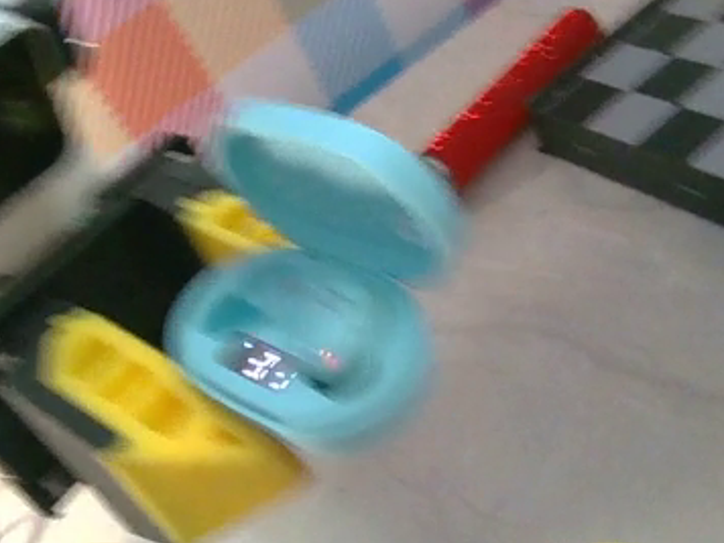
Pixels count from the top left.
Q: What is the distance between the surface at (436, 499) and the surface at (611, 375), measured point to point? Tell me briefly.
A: It's about 11.4 centimetres.
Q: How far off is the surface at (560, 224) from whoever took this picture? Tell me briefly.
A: 52.0 centimetres, roughly.
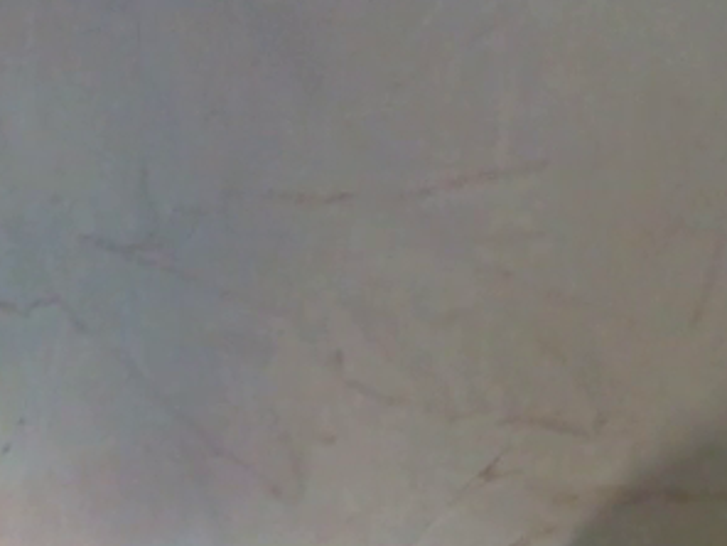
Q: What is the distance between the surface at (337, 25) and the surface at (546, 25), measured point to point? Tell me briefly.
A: It's about 2.8 centimetres.
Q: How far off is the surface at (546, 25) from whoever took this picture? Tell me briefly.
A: 9.0 centimetres, roughly.
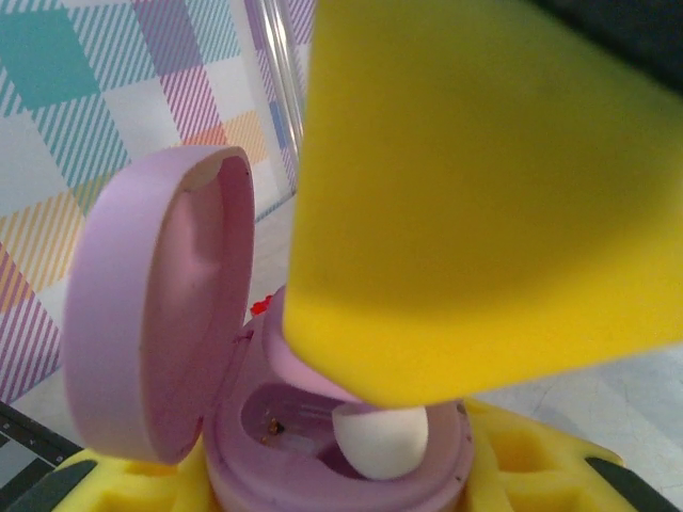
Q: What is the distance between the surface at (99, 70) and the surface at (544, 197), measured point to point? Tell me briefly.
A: It's about 59.9 centimetres.
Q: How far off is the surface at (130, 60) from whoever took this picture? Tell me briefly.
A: 52.9 centimetres, roughly.
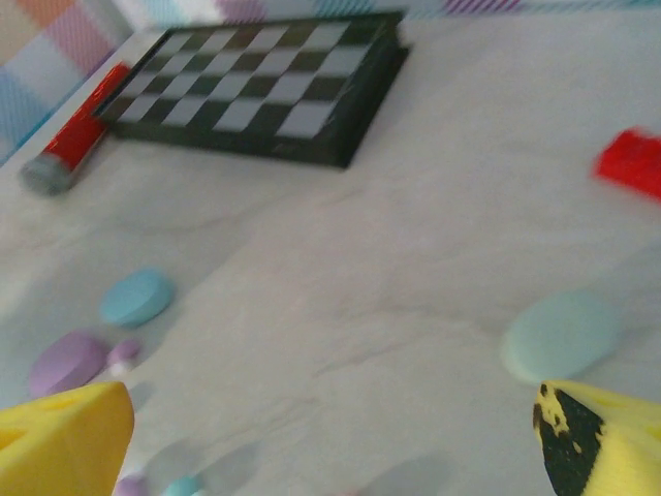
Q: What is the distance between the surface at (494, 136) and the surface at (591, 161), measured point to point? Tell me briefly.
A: It's about 7.4 centimetres.
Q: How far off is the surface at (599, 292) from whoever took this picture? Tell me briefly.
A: 24.4 centimetres, roughly.
